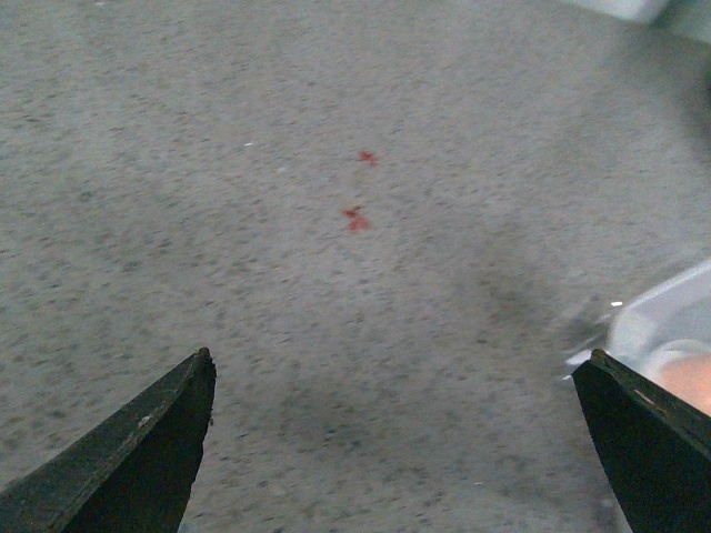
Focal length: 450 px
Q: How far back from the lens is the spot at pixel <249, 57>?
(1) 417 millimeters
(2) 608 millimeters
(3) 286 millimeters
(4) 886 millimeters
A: 3
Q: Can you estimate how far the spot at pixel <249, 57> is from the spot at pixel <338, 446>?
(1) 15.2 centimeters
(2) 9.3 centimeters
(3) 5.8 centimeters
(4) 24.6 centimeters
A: 4
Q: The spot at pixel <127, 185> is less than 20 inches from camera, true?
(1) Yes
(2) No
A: 1
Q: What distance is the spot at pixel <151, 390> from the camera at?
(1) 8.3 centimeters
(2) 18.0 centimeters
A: 1
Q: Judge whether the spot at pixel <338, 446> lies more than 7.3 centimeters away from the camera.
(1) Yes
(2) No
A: 1
